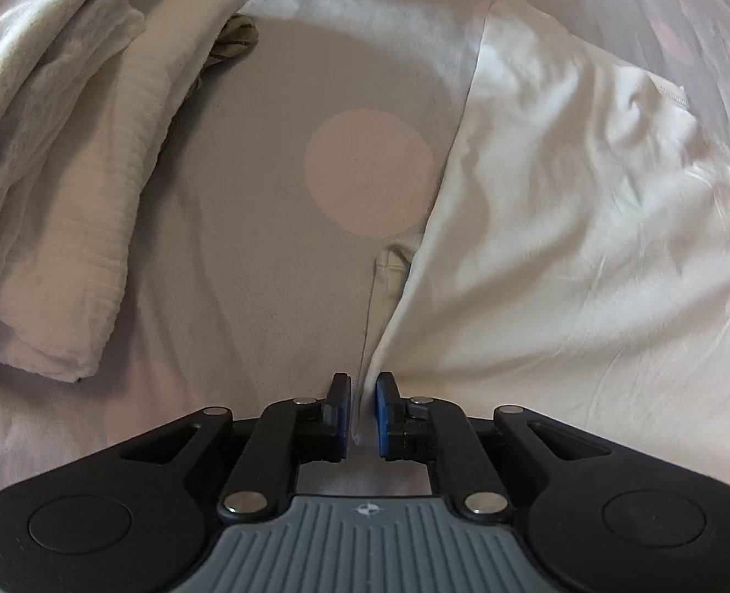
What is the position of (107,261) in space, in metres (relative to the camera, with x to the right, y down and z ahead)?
(-0.099, -0.013, 0.134)

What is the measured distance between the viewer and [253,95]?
0.649 feet

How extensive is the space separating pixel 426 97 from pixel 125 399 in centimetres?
22.5

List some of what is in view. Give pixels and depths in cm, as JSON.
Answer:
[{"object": "white garment", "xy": [584, 226], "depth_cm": 20.6}]

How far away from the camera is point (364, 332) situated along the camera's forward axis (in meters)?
0.184

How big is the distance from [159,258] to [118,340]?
4.3 centimetres

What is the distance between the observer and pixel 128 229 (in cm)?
13.9

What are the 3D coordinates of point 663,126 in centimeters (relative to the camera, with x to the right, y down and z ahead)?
(24.4, -13.7, 24.7)

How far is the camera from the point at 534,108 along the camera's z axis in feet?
0.714

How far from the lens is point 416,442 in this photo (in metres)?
0.100

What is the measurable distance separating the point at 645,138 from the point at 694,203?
0.066 m

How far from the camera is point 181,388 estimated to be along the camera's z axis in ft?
0.538

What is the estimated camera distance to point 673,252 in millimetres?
221

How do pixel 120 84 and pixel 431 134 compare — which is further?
pixel 431 134

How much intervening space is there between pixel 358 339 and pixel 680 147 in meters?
0.308

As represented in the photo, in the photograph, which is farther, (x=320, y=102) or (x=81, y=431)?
(x=320, y=102)

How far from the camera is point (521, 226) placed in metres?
0.199
